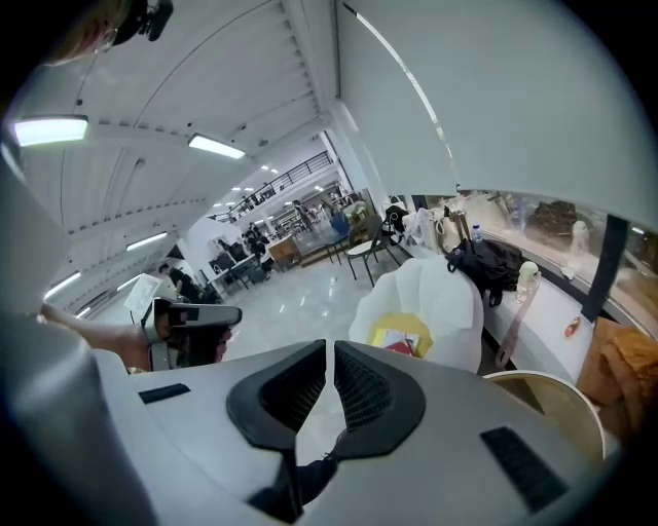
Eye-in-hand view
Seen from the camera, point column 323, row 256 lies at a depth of 3.45 m.
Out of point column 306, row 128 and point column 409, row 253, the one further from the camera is point column 306, row 128.
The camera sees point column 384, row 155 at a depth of 1.62 m.
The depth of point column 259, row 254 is 4.19 m.
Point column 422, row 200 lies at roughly 1.51 m from the camera.
